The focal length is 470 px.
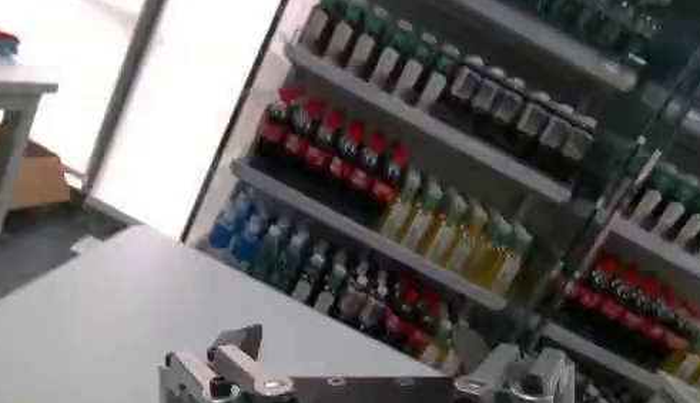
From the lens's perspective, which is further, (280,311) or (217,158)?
(217,158)

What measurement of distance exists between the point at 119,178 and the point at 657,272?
2.152 meters

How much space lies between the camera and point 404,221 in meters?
1.361

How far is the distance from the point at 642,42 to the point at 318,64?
0.910 meters

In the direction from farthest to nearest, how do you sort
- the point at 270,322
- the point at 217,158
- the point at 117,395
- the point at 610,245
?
1. the point at 610,245
2. the point at 217,158
3. the point at 270,322
4. the point at 117,395

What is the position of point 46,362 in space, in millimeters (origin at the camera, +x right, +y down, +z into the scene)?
(-220, 117, 327)

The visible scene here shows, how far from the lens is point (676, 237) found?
139.1 centimetres

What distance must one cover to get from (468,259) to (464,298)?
23.0 centimetres

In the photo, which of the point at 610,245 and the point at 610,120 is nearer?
the point at 610,120

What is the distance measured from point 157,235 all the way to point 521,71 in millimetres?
1321

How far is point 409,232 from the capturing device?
4.462 feet

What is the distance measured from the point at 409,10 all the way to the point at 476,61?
1.124 ft

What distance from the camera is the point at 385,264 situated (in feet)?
5.105

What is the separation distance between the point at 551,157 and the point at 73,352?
4.297 feet

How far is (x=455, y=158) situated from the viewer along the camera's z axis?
1.642 m

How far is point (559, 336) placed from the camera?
4.424ft

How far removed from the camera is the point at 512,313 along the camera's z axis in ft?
4.388

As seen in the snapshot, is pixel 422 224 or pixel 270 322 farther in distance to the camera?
pixel 422 224

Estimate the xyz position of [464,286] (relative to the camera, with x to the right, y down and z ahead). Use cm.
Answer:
(32.6, 24.7, 135.7)

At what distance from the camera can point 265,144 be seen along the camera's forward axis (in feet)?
4.458

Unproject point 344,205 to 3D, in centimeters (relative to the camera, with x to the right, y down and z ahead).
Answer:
(-1.8, 1.4, 138.4)

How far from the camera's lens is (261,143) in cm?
135.7

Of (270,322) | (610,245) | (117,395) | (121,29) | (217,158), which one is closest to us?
(117,395)
